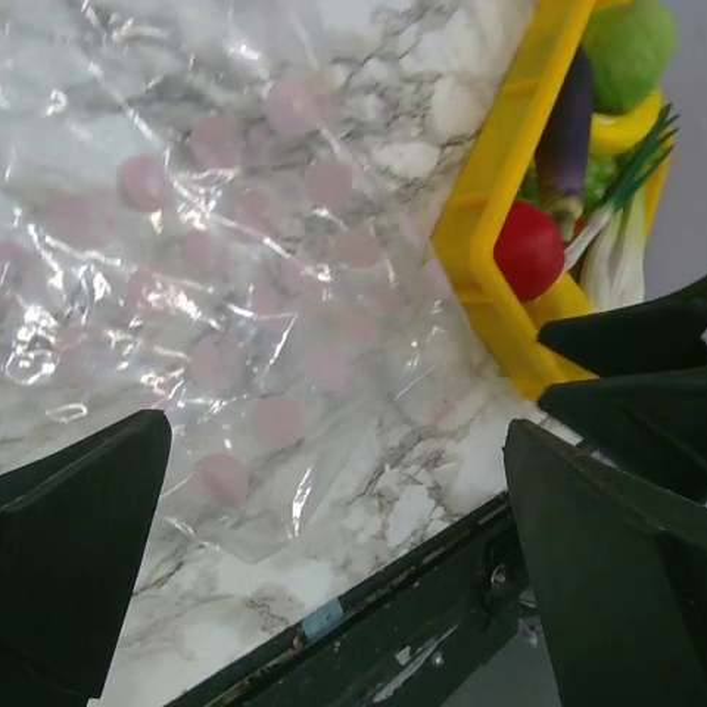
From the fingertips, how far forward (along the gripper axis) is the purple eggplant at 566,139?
Estimated 0.340 m.
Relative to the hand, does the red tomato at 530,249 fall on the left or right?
Right, that's it.
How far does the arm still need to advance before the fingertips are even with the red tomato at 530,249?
0.233 m forward.
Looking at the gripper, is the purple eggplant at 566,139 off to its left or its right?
It's right for the purple eggplant at 566,139.
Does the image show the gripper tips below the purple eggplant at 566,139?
Yes.
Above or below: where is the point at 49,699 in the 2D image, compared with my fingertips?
In the 2D image, the point at 49,699 is below the fingertips.
